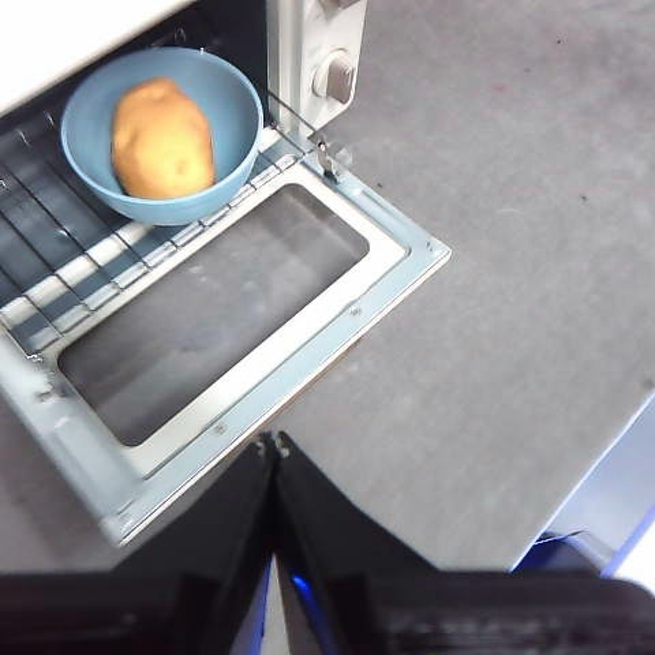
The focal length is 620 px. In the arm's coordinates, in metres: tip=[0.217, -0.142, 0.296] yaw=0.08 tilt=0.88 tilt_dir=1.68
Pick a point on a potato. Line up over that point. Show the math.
Potato: pixel (160, 138)
Spot straight below the gripper: (295, 615)
Gap right in the picture ≈ -0.077 m
Gap up in the picture ≈ 0.265 m
Picture right, in the arm's axes = (cos(yaw), sin(yaw)) = (cos(0.08), sin(0.08)) = (0.997, 0.080)
Picture up, in the arm's axes = (-sin(yaw), cos(yaw)) = (-0.080, 0.997)
Move = gap right × picture right + gap up × picture up = -0.077 × (0.997, 0.080) + 0.265 × (-0.080, 0.997) = (-0.098, 0.258) m
Goal = tip + move = (0.217, -0.142) + (-0.098, 0.258) = (0.119, 0.116) m
Length of the move = √((-0.098)² + 0.258²) = 0.276 m
Lined up before moving (within 0.02 m)? 0.276 ≥ 0.02, so no
